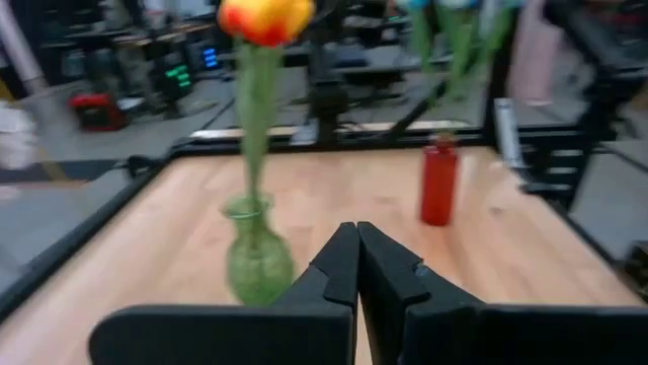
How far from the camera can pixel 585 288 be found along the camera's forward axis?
38.0cm

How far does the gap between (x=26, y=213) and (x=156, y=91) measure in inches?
98.11

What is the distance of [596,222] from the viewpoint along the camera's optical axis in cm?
182.1

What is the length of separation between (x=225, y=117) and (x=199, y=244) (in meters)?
3.639

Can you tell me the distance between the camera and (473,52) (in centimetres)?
37.1

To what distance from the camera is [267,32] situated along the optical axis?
0.211m

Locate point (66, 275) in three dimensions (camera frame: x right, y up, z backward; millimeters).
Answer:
(-359, -123, -448)

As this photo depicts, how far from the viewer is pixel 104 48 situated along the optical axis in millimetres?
3743

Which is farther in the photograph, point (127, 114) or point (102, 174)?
point (127, 114)

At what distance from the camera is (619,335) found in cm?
3.4

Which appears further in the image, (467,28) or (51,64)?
(51,64)

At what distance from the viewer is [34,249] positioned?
1857 millimetres

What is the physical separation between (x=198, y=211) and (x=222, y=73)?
556.1cm

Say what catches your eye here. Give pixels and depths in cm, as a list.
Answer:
- green vase [255, 253]: 33.8 cm

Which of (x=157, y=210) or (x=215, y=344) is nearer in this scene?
(x=215, y=344)

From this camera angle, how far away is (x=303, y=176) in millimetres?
667

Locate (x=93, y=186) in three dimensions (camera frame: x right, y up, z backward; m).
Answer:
(-1.808, -0.003, -2.522)

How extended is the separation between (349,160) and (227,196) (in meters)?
0.271
